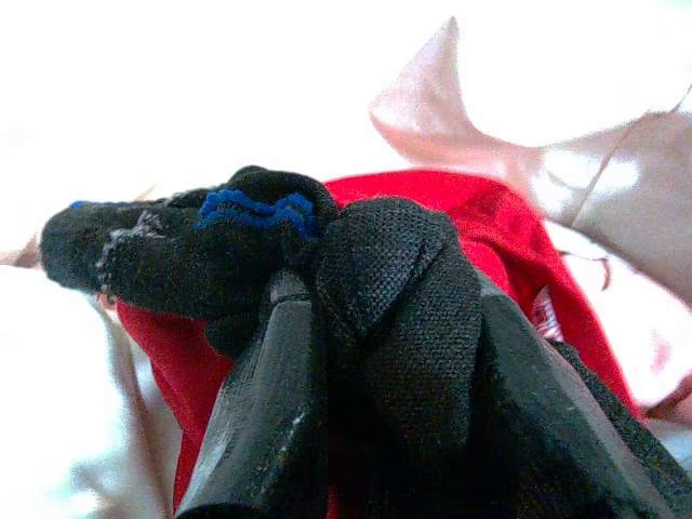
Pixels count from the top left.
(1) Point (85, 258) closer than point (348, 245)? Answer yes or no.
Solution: no
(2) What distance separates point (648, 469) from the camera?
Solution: 61 mm
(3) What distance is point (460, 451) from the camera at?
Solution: 61 mm
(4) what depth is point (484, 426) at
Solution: 61 mm
